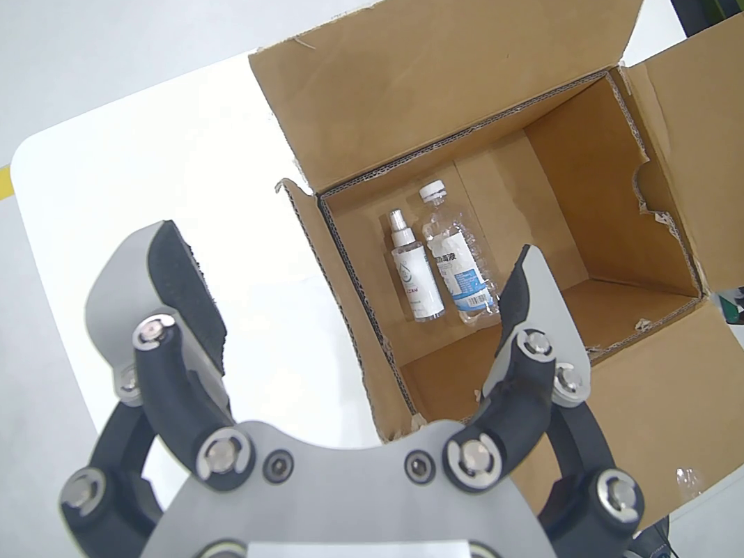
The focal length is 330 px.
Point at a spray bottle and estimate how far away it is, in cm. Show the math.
Position in the image: (414, 279)
Edges: (393, 210), (431, 318)
Apparent size = √((431 - 393)² + (318 - 210)²) = 114 px
True size ≈ 13.9 cm
Depth = focal length · true size / apparent size = 330 · 13.9 / 114 = 40.2 cm
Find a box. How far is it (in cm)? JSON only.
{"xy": [477, 91], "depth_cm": 25.9}
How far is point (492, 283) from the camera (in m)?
0.436
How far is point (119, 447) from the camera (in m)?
0.076
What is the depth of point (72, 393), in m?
1.034
